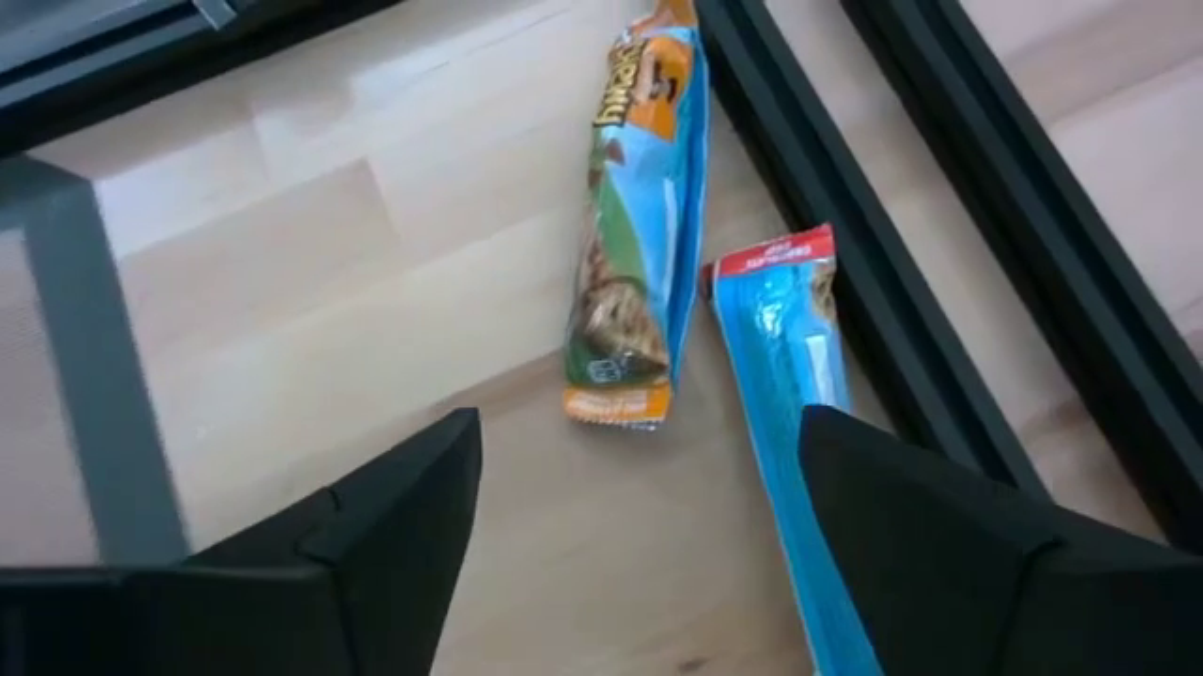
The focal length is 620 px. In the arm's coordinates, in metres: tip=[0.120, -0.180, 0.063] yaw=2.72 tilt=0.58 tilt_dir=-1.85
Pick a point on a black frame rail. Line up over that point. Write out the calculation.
Black frame rail: pixel (1121, 350)
Where the gripper would land: (659, 449)
Gap right in the image ≈ 0.126 m
Gap up in the image ≈ 0.026 m
Image right, in the arm's axes = (cos(yaw), sin(yaw)) = (cos(2.72), sin(2.72)) = (-0.912, 0.409)
Image up, in the arm's axes = (-sin(yaw), cos(yaw)) = (-0.409, -0.912)
Move = gap right × image right + gap up × image up = 0.126 × (-0.912, 0.409) + 0.026 × (-0.409, -0.912) = (-0.126, 0.028) m
Goal = tip + move = (0.120, -0.180) + (-0.126, 0.028) = (-0.006, -0.152) m
Distance to move = √((-0.126)² + 0.028²) = 0.129 m
Lined up already (within 0.02 m)? 0.129 ≥ 0.02, so no
